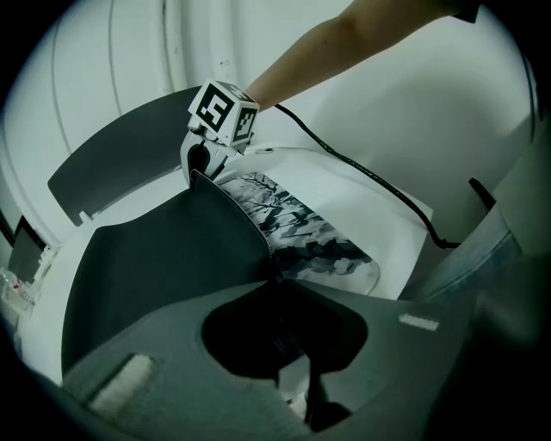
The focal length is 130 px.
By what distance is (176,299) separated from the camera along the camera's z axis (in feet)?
0.341

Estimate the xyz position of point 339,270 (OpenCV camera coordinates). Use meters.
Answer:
(0.060, 0.051, 0.113)

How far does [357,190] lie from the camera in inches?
7.97

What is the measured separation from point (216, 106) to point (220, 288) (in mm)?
220

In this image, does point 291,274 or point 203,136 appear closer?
point 291,274

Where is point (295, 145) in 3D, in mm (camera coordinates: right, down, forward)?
(66, -259, 427)

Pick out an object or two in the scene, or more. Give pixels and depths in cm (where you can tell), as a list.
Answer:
- black underside [163,266]: 12.3 cm
- black cable [362,172]

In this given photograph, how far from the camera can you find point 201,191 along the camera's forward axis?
20.9 cm

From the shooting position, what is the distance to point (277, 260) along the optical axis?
136mm

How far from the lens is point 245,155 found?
0.391 metres

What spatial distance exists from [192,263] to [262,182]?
7.09 inches

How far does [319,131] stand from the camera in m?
0.361

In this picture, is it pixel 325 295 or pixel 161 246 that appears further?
pixel 161 246

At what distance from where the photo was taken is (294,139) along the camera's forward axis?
42.0 cm

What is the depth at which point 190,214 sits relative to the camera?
176 mm

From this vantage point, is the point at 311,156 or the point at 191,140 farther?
the point at 311,156

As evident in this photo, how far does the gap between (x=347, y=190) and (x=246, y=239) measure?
7.10 inches

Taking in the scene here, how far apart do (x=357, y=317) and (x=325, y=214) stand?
0.134m
